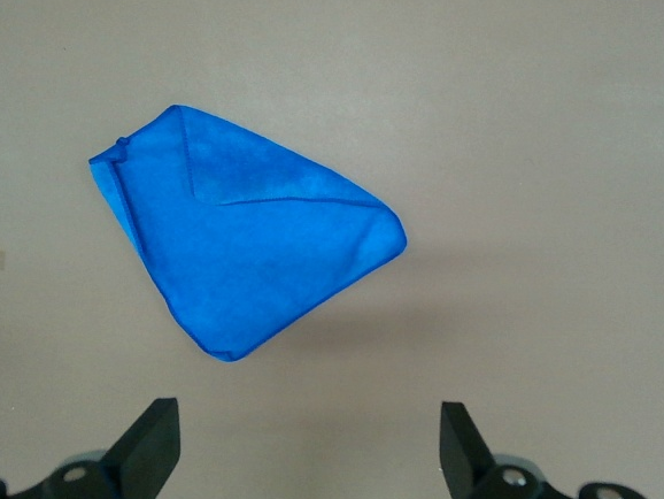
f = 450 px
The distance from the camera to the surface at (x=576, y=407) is 579 mm.
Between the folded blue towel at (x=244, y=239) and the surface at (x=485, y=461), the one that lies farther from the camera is the folded blue towel at (x=244, y=239).
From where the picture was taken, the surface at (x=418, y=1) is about 500 mm away.
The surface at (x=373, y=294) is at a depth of 553 mm.
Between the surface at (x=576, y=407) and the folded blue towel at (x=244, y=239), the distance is 486 mm.
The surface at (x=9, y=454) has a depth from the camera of 578 mm.
